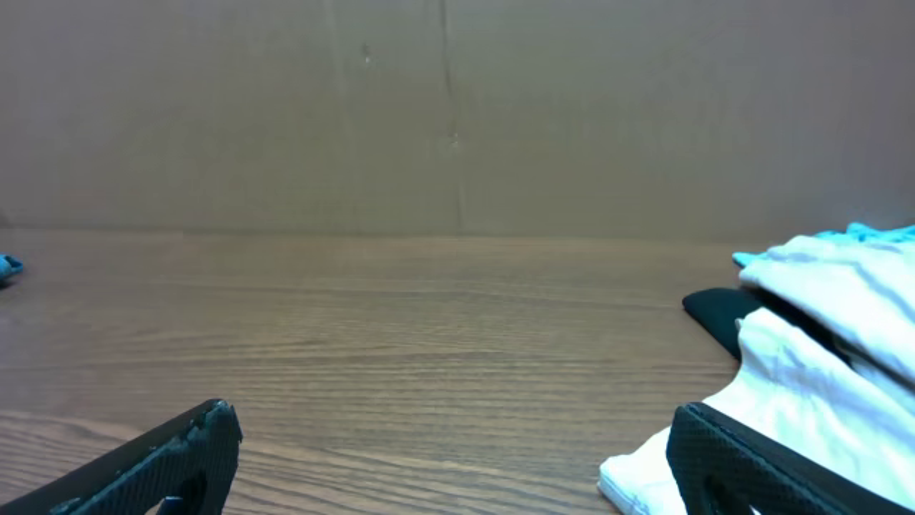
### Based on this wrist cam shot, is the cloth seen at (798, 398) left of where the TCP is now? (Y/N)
N

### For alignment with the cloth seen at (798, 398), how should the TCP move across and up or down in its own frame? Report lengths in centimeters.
It's 22.6 centimeters to the right and 14.0 centimeters down.

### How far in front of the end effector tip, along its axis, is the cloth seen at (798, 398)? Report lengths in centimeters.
16.6 centimeters or so.

